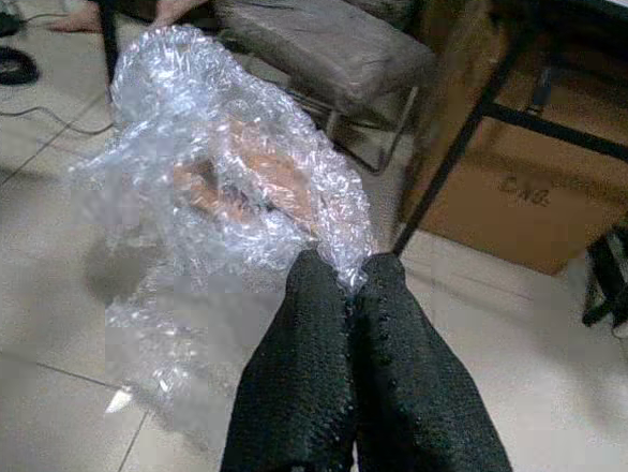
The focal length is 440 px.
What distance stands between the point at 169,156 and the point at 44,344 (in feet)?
2.99

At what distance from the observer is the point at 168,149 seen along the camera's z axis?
121 mm

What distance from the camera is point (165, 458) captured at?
0.77 meters

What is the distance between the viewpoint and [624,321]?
1188mm

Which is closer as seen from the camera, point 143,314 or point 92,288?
point 143,314

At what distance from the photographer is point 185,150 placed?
4.65 inches

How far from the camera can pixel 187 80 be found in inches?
5.52

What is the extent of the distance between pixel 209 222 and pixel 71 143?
1.28 metres

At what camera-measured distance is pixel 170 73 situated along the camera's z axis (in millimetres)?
143

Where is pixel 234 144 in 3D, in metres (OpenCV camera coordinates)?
(-0.022, -0.025, 0.117)

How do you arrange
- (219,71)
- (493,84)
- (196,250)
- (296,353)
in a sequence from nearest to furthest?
(296,353) → (196,250) → (219,71) → (493,84)

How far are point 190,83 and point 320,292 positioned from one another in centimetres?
9.5

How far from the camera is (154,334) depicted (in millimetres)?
145

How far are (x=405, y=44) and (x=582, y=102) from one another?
431 mm

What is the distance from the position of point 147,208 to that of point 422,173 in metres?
1.14

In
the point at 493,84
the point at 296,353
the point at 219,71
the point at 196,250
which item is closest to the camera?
the point at 296,353

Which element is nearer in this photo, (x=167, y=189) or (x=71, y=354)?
(x=167, y=189)

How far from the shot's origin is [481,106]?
846 mm

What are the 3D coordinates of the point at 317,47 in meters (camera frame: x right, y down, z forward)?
(0.008, -0.424, 0.979)

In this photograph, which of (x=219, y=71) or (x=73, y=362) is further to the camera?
(x=73, y=362)

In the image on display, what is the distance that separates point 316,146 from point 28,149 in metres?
1.28

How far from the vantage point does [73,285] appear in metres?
0.93

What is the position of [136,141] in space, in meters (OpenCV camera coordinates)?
(-0.052, -0.028, 0.128)
